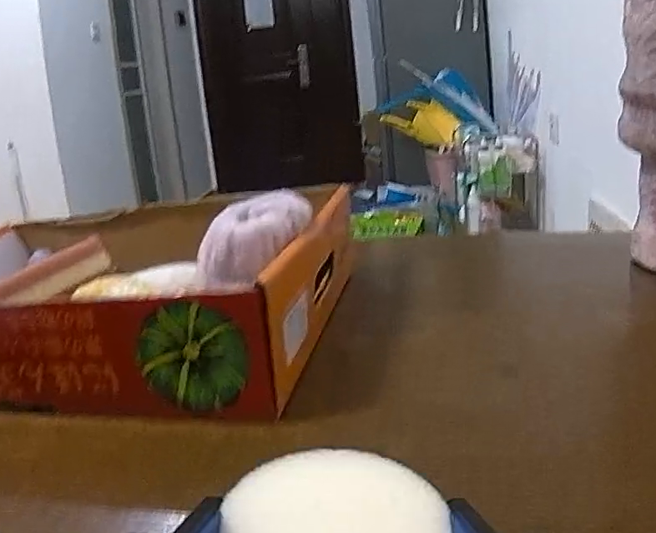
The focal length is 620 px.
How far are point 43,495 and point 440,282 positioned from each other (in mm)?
318

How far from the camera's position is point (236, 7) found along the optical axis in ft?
15.004

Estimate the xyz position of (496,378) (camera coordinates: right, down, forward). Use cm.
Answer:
(9.0, 5.9, 32.1)

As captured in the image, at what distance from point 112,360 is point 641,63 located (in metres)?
0.419

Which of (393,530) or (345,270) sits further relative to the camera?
(345,270)

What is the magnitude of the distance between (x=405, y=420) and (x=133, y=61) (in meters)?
3.960

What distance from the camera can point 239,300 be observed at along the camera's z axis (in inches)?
10.88

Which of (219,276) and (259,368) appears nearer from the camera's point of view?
(259,368)

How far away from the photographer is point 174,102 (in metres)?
4.203

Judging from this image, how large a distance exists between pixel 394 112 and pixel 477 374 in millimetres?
2714

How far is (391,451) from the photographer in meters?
0.267

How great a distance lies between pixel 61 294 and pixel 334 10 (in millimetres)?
4629

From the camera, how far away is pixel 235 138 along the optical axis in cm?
492.2

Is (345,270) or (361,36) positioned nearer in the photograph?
(345,270)

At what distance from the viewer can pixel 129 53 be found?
3.703 metres

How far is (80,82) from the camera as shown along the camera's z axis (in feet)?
9.671

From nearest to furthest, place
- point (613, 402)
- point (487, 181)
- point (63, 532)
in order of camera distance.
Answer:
1. point (63, 532)
2. point (613, 402)
3. point (487, 181)

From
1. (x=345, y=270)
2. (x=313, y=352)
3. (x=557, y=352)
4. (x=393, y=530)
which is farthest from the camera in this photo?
(x=345, y=270)

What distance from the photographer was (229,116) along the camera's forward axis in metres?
4.867

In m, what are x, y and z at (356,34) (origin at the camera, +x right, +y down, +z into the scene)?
(0.213, -1.798, 4.558)

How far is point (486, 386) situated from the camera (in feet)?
1.024

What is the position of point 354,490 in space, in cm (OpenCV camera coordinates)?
(0.5, 4.5, 12.0)

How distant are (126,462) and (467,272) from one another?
0.310m
